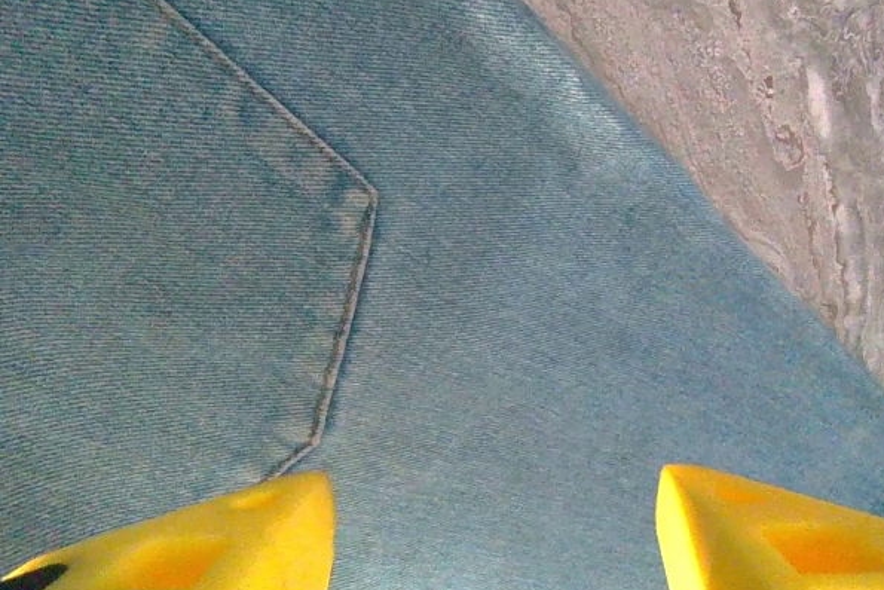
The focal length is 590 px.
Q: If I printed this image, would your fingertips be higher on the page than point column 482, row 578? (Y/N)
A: Y
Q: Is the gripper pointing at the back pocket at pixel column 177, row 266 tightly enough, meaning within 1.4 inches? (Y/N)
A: N
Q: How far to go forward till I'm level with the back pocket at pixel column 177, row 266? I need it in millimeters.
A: approx. 54 millimeters
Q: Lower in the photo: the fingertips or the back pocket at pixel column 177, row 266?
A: the fingertips
